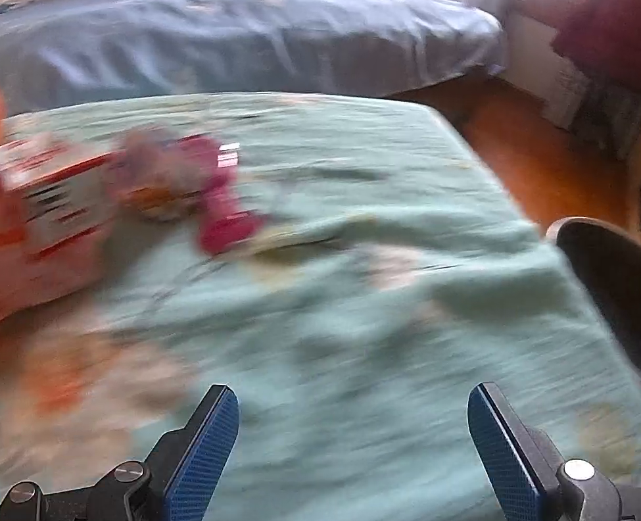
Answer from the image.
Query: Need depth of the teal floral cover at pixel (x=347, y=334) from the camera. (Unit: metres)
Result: 0.174 metres
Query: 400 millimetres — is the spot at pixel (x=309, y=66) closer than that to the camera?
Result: no
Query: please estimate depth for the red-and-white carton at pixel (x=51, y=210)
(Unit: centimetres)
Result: 13.7 centimetres
